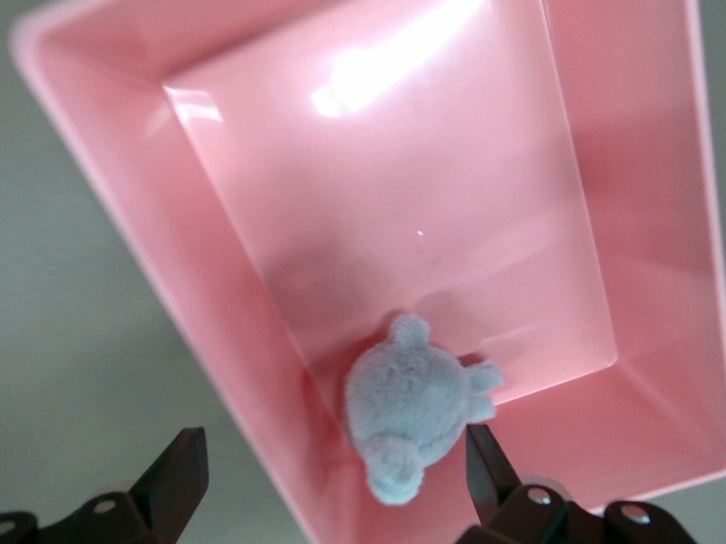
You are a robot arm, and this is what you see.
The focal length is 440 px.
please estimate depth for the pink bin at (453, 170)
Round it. 0.27 m
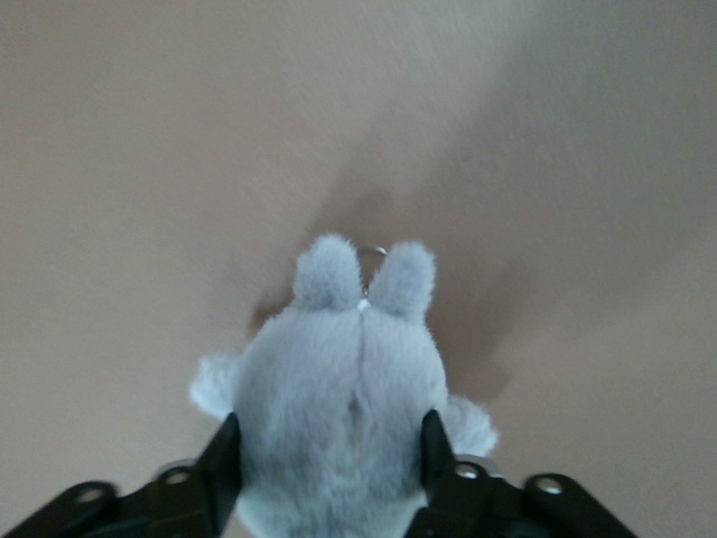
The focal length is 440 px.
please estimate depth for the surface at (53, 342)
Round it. 0.20 m
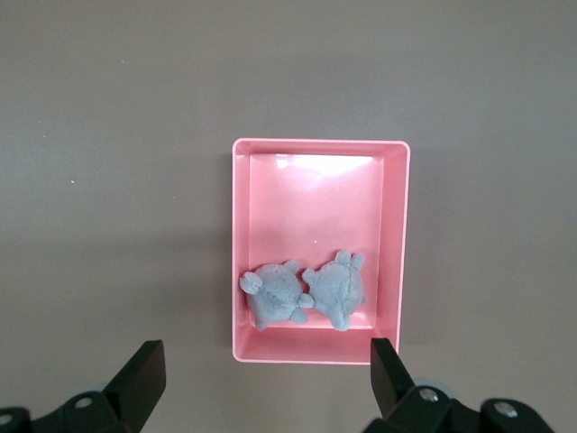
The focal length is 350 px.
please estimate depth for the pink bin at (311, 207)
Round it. 0.58 m
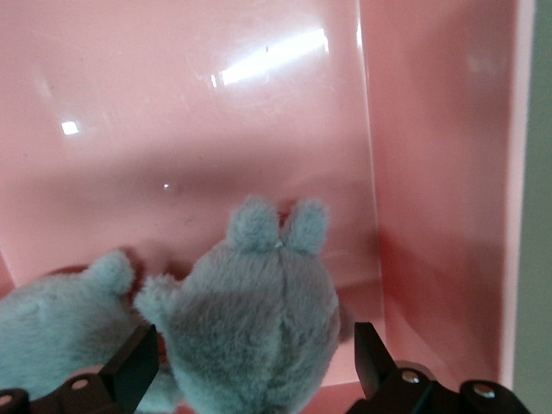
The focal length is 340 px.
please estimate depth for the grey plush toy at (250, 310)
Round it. 0.14 m
